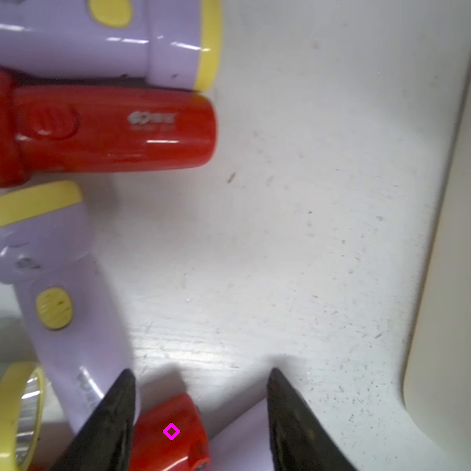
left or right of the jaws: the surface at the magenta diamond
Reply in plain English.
From what I can see, left.
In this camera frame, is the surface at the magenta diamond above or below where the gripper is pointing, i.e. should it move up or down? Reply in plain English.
Down from the camera's view.
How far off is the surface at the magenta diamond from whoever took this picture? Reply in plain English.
Depth: 14.8 cm.
